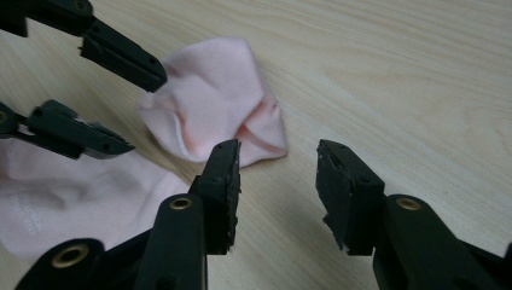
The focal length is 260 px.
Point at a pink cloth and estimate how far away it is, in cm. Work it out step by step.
Position in the image: (214, 105)
Edge pixels: (158, 140), (264, 85)
Apparent span = √((264 − 158)² + (140 − 85)²) = 119 px
Actual span ≈ 6.8 cm
Distance from the camera = focal length × actual span / apparent span = 260 × 6.8 / 119 = 14.9 cm
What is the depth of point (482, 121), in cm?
13.0
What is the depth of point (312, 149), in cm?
14.2
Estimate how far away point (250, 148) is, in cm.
14.3
